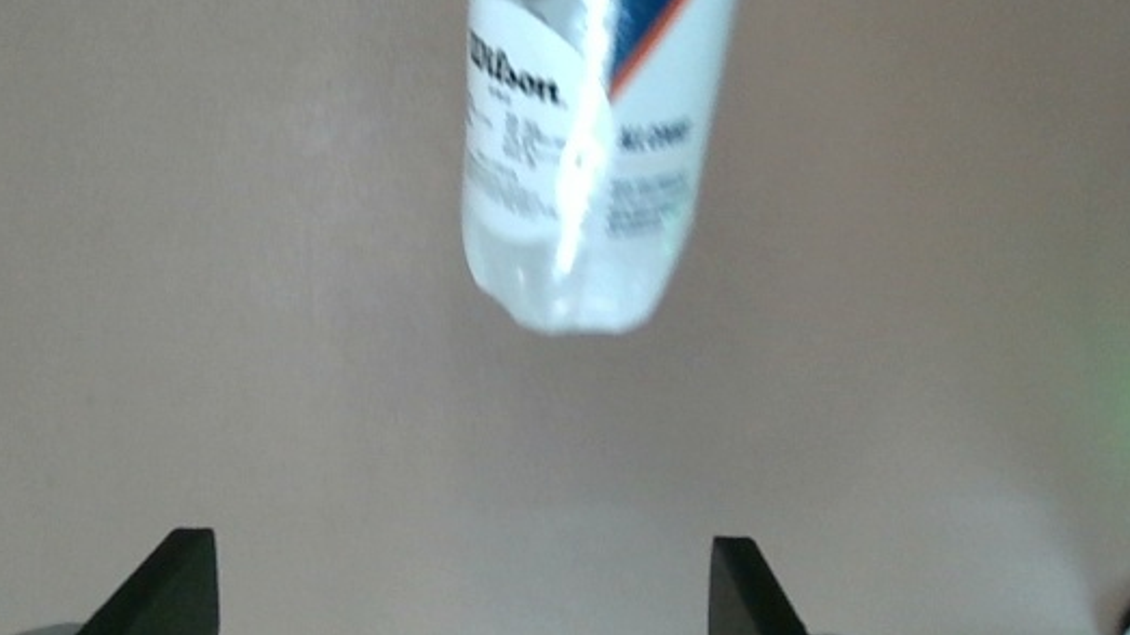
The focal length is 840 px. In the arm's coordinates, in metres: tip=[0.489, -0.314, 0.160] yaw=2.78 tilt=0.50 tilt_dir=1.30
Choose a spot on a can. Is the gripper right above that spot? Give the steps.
Can: at (606, 42)
Going straight down, the gripper lands at: (463, 245)
Error right in the image ≈ 0.039 m
Error up in the image ≈ 0.075 m
Image right, in the arm's axes = (cos(yaw), sin(yaw)) = (cos(2.78), sin(2.78)) = (-0.935, 0.354)
Image up, in the arm's axes = (-sin(yaw), cos(yaw)) = (-0.354, -0.935)
Move = error right × image right + error up × image up = 0.039 × (-0.935, 0.354) + 0.075 × (-0.354, -0.935) = (-0.063, -0.056) m
Target = tip + move = (0.489, -0.314) + (-0.063, -0.056) = (0.426, -0.370) m
Distance to move = √((-0.063)² + (-0.056)²) = 0.084 m
Lined up (within 0.02 m)? 0.084 ≥ 0.02, so no
